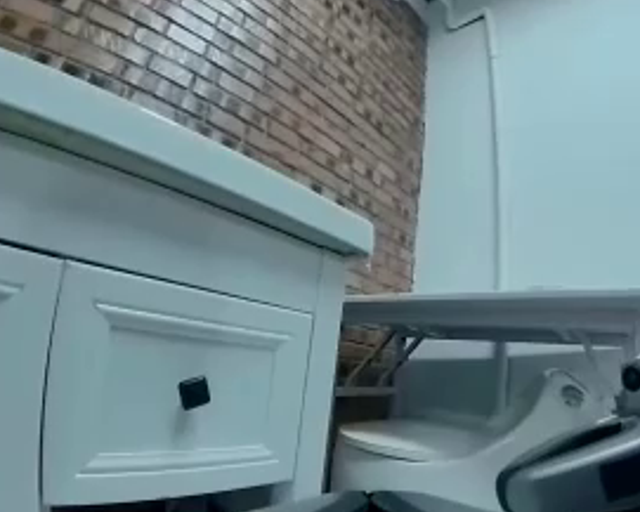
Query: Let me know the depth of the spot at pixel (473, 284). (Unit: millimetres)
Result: Depth: 1185 millimetres.
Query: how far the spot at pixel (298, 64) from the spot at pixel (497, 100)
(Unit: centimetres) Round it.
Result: 79 centimetres
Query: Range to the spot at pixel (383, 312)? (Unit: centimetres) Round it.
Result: The depth is 76 centimetres.
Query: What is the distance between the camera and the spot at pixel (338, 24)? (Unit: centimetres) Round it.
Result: I'd say 125 centimetres.
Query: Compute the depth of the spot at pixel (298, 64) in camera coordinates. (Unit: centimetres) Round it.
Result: Maybe 111 centimetres.
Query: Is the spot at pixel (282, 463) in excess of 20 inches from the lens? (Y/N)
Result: N.
